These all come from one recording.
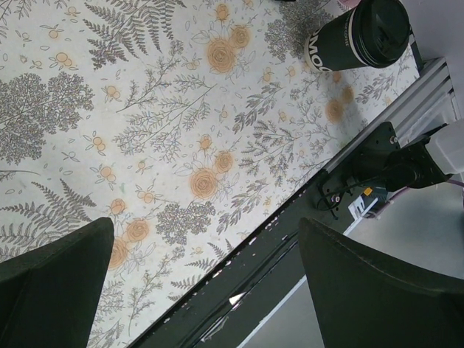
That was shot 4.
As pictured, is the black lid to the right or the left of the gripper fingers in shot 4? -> right
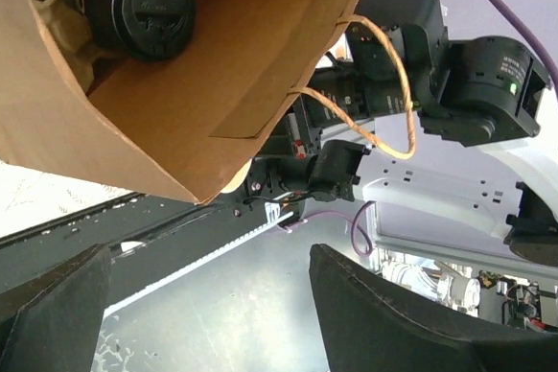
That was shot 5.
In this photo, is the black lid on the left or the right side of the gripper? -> left
